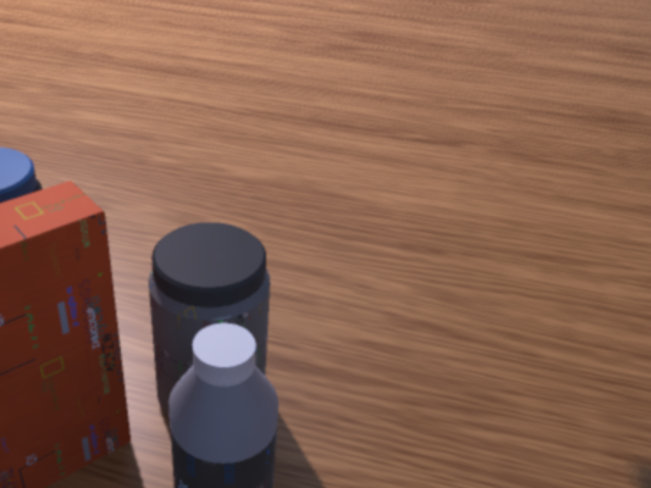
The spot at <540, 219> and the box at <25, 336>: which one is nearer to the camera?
the box at <25, 336>
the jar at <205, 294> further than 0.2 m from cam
yes
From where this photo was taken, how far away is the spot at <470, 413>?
0.509 m
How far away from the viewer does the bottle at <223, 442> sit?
0.352 m
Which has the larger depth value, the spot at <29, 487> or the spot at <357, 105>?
the spot at <357, 105>
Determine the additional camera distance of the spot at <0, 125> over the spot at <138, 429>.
0.308 m
